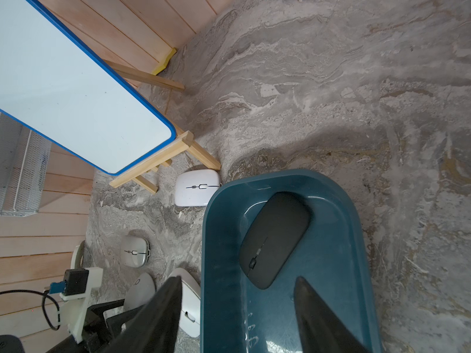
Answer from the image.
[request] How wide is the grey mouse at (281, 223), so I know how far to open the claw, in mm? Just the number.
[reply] 56
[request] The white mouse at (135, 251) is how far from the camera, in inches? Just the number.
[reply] 16.5
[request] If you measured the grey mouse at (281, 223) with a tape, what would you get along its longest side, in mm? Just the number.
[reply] 108
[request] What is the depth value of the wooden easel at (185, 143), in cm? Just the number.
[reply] 26.2
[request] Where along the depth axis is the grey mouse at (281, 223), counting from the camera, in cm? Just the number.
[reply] 23.2
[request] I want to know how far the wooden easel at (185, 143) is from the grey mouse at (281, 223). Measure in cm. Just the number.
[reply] 15.5
